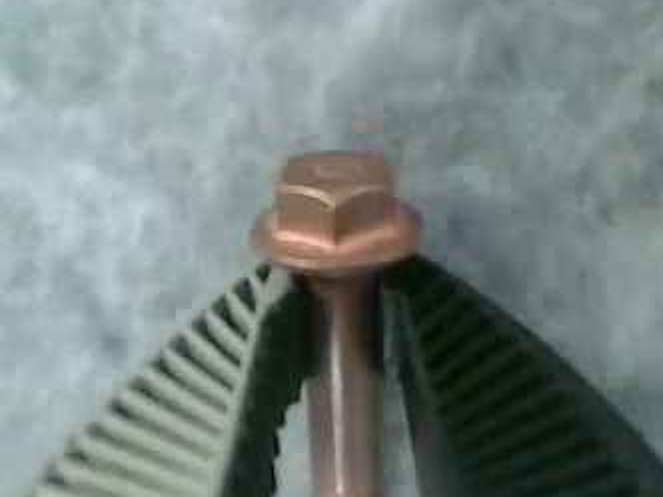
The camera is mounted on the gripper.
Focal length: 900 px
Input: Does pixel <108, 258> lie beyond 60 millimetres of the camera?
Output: yes
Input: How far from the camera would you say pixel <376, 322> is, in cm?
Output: about 12.0 centimetres
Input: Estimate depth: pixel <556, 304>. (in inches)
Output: about 5.0 inches
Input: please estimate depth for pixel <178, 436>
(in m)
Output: about 0.092 metres
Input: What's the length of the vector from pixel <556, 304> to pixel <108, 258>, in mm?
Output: about 64 millimetres
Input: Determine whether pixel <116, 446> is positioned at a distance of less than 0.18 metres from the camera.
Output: yes
